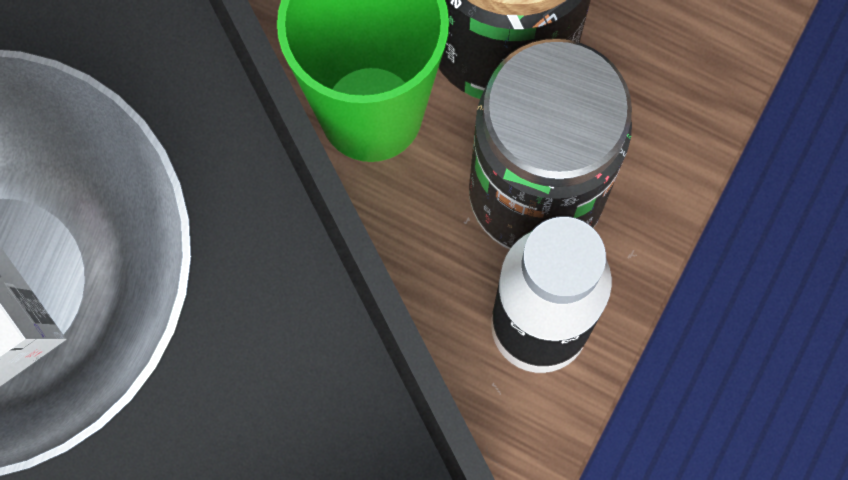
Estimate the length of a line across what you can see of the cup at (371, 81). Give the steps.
Physical span ≈ 5.4 cm
Endpoints: (297, 81), (433, 81)
Span in pixels = 433 - 297 = 136 px
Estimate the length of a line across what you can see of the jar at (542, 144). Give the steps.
Physical span ≈ 5.9 cm
Endpoints: (474, 137), (626, 153)
Span in pixels = √((626 - 474)² + (153 - 137)²) = 153 px
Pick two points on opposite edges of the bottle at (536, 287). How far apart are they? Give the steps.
Physical span ≈ 4.1 cm
Endpoints: (502, 270), (598, 318)
Span in pixels = √((598 - 502)² + (318 - 270)²) = 107 px
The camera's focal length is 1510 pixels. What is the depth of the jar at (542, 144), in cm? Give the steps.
Depth = focal length × physical span / span in pixels = 1510 × 5.9 / 153 = 58.2 cm
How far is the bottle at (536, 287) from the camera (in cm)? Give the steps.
Depth = focal length × physical span / span in pixels = 1510 × 4.1 / 107 = 57.9 cm
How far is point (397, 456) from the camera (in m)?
0.648
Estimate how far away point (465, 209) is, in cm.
68.0
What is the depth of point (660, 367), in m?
1.382
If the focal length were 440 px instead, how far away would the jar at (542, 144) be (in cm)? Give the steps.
Depth = focal length × physical span / span in pixels = 440 × 5.9 / 153 = 17.0 cm
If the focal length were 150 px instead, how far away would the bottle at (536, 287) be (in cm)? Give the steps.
Depth = focal length × physical span / span in pixels = 150 × 4.1 / 107 = 5.7 cm
